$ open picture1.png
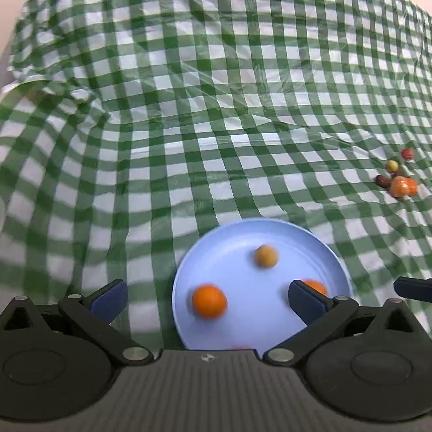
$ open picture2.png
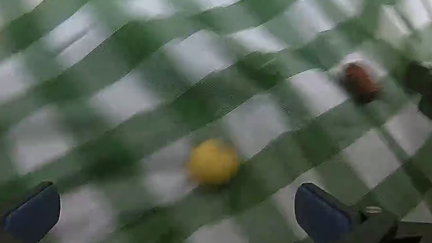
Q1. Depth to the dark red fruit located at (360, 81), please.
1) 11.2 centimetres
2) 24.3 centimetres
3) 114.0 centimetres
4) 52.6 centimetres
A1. 2) 24.3 centimetres

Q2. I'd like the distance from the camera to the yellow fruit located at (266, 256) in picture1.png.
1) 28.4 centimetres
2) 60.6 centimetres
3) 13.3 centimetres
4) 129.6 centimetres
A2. 1) 28.4 centimetres

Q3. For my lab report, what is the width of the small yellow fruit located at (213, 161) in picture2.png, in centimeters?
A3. 2.9 centimetres

